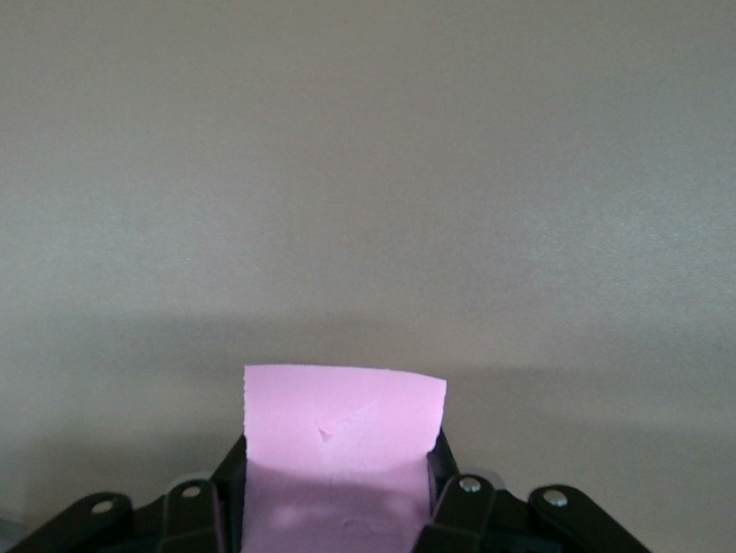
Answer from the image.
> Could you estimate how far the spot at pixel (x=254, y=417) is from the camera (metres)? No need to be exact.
0.14 m
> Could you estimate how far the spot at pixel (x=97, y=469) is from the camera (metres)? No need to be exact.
0.26 m
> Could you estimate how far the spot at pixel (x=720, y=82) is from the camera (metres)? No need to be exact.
0.22 m
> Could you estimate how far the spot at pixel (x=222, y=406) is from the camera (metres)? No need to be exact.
0.25 m
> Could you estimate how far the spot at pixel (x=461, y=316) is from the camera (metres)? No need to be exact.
0.23 m
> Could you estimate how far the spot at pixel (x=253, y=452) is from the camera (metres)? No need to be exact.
0.13 m
